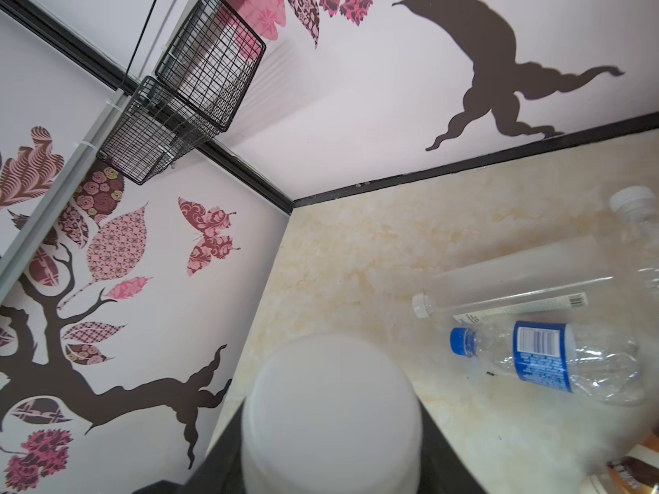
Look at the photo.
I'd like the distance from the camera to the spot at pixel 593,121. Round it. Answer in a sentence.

Judging by eye, the spot at pixel 593,121 is 0.37 meters from the camera.

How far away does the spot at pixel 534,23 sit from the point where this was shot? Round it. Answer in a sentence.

Along the camera's viewing axis, the spot at pixel 534,23 is 0.31 meters out.

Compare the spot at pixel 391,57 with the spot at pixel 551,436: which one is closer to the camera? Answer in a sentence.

From the camera's viewpoint, the closer of the spot at pixel 391,57 and the spot at pixel 551,436 is the spot at pixel 551,436.

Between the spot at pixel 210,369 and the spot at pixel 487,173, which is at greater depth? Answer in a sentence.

Between the spot at pixel 210,369 and the spot at pixel 487,173, the more distant from the lens is the spot at pixel 210,369.

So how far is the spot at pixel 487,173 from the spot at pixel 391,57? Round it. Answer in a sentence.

The direct distance between the spot at pixel 487,173 and the spot at pixel 391,57 works out to 0.22 meters.

